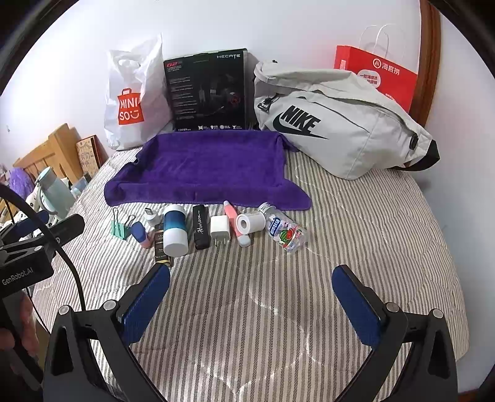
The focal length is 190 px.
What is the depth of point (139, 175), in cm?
37.4
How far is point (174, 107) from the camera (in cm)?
44.3
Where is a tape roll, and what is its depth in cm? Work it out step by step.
Pixel: (249, 223)
Endpoints: (237, 226), (264, 217)
Size in the image = √((264 − 237)² + (226 − 217)²) = 28 px
Physical size ≈ 4.1 cm
Distance = focal length × physical size ÷ size in the image = 190 × 4.1 ÷ 28 = 27.8 cm
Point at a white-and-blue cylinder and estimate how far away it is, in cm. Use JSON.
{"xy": [174, 228], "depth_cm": 24.8}
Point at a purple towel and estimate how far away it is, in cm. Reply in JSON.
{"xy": [204, 163], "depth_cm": 39.5}
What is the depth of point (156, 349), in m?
0.165
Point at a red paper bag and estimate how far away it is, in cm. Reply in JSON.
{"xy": [377, 74], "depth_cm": 29.9}
